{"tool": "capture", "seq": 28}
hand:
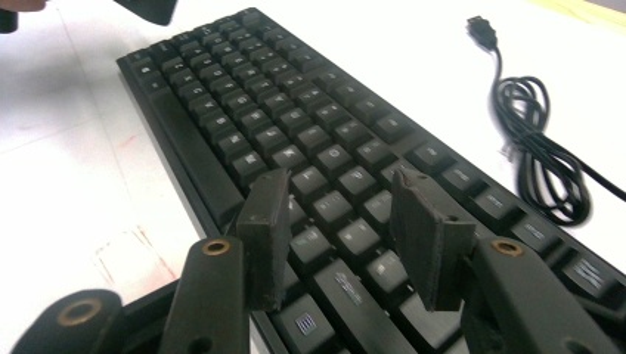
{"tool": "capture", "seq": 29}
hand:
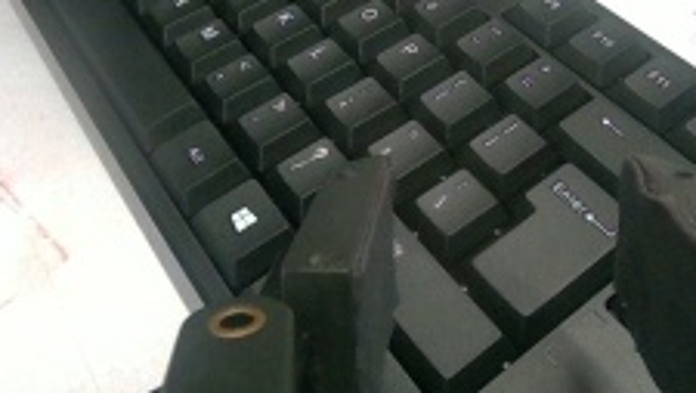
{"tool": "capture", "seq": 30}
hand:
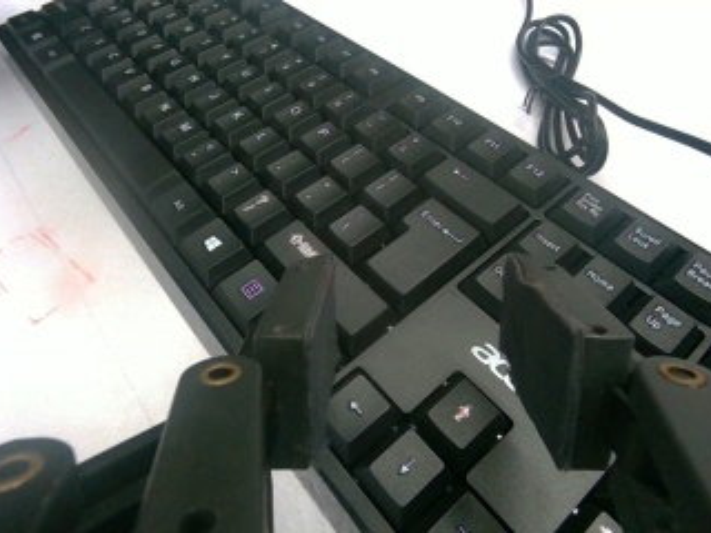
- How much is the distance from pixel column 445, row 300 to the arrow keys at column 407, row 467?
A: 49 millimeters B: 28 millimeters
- A
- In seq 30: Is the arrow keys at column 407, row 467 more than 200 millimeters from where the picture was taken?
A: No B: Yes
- A
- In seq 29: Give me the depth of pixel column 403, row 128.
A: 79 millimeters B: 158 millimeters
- B
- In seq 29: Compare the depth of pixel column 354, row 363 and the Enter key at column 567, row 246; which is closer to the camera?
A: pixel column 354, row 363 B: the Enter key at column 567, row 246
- A
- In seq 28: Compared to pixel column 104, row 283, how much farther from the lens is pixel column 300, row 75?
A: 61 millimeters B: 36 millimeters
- A
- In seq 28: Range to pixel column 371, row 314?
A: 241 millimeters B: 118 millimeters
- B
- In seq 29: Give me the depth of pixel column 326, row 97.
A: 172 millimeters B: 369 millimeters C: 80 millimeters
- A
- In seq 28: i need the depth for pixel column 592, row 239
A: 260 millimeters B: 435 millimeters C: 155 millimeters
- C
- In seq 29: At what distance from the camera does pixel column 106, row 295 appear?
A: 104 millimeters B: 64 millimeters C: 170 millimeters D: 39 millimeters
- C
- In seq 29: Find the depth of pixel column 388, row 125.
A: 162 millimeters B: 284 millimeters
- A
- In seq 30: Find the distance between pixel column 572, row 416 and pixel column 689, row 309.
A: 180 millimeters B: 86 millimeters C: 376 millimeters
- B
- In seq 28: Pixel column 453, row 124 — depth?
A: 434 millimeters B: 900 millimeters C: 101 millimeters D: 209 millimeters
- D
